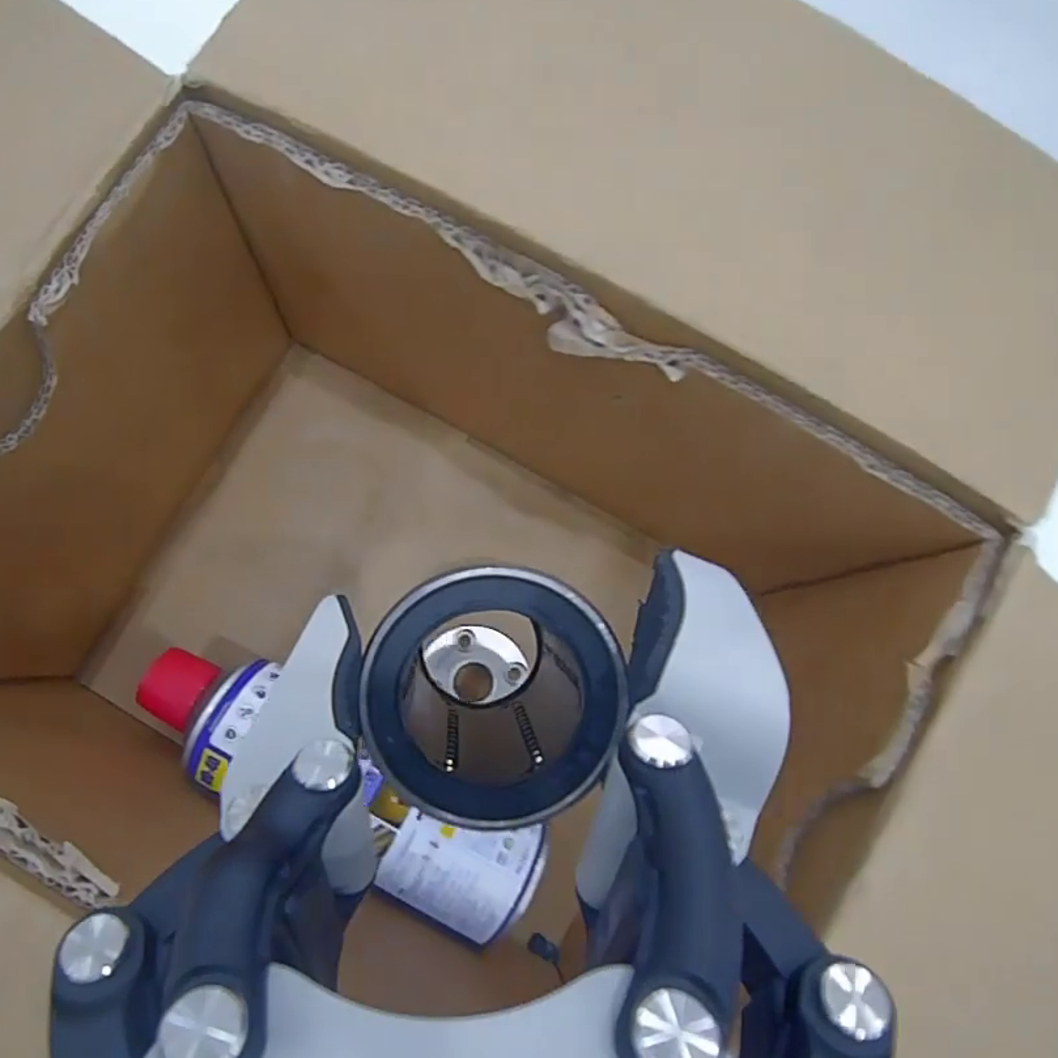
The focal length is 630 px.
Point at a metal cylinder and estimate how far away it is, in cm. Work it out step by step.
Location: (557, 773)
Opposite edges: (493, 566), (493, 829)
Apparent span = 829 - 566 = 263 px
Physical span ~ 4.5 cm
Distance from the camera = focal length * physical span / apparent span = 630 * 4.5 / 263 = 10.8 cm
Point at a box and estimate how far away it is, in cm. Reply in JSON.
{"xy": [492, 368], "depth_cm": 25.5}
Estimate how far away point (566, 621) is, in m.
0.109
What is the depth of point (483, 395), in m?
0.285
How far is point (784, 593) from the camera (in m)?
0.305
